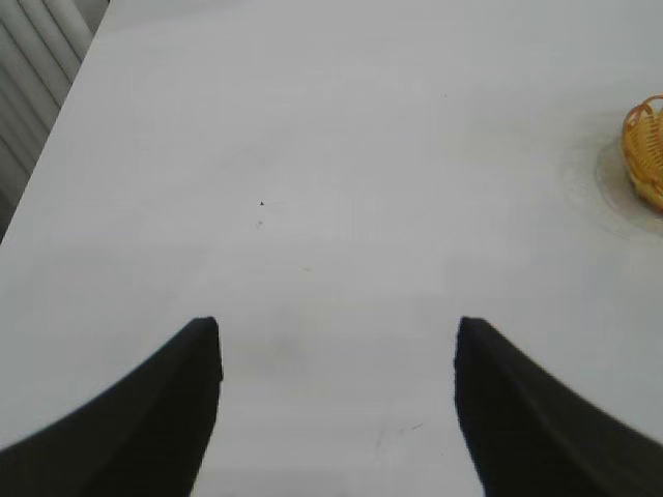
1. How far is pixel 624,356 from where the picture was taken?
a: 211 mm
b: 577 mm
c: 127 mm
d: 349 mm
d: 349 mm
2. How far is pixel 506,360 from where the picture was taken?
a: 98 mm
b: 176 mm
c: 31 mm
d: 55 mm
a: 98 mm
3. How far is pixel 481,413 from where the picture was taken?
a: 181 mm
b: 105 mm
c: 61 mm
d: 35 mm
b: 105 mm
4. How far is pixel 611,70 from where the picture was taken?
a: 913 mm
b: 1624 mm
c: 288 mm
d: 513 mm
d: 513 mm
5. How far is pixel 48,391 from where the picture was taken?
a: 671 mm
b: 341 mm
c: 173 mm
b: 341 mm
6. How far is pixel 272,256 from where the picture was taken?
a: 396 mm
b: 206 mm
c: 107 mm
a: 396 mm
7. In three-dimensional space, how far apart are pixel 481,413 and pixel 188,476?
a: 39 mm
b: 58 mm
b: 58 mm
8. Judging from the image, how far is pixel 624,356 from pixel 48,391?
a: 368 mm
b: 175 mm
a: 368 mm
